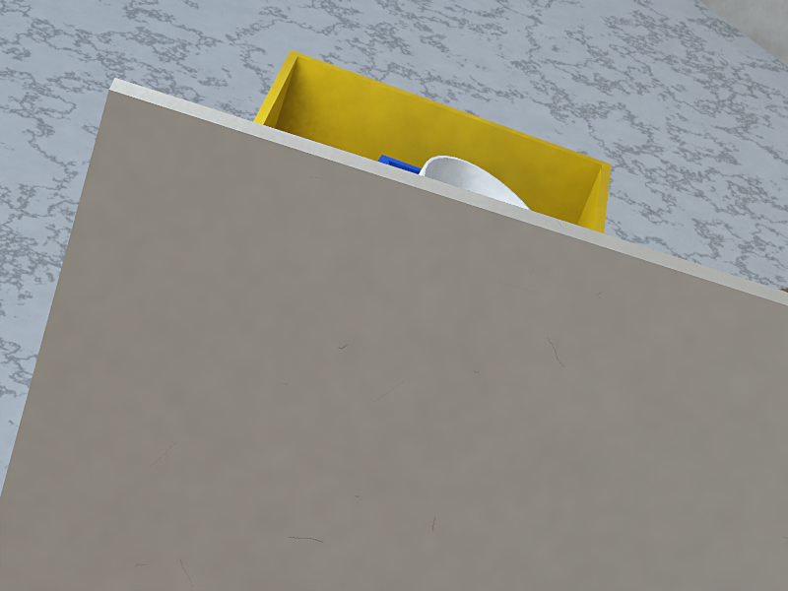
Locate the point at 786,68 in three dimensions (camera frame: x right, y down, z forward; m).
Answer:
(1.161, -0.672, 5.816)

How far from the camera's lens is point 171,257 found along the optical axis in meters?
1.37

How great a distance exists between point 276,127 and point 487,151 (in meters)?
0.25

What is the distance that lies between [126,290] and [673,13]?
185.61 inches

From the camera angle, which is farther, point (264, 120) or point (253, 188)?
point (264, 120)

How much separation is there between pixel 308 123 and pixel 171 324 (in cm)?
95.8

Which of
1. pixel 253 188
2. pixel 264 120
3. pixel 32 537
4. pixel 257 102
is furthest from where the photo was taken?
pixel 257 102

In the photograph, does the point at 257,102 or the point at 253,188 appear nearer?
the point at 253,188

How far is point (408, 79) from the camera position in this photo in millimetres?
4897

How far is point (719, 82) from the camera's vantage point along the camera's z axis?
554.9 cm

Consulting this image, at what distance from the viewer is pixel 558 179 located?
232.0 centimetres

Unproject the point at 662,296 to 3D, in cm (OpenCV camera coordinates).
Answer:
(18.6, 0.1, 136.2)

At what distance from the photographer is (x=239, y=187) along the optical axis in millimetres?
1343

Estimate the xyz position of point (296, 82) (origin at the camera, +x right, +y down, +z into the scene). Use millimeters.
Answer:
(-114, -250, 2308)

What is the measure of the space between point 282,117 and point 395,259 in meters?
1.00

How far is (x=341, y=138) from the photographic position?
2334 millimetres

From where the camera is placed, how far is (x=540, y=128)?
16.060ft

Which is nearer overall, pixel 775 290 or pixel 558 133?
pixel 775 290

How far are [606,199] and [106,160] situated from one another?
38.93 inches

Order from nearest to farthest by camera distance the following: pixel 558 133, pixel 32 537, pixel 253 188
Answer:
pixel 253 188 → pixel 32 537 → pixel 558 133

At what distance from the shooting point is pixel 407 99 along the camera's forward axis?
2.30m

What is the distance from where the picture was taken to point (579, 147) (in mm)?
4874

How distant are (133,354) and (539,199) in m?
1.00
